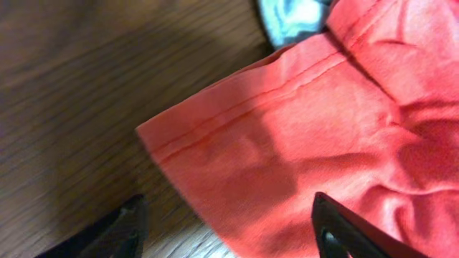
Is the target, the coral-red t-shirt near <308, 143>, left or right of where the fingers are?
right
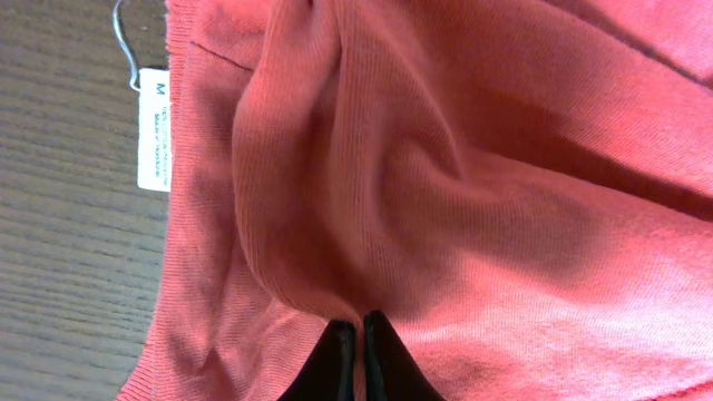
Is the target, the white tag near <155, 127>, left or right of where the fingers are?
left
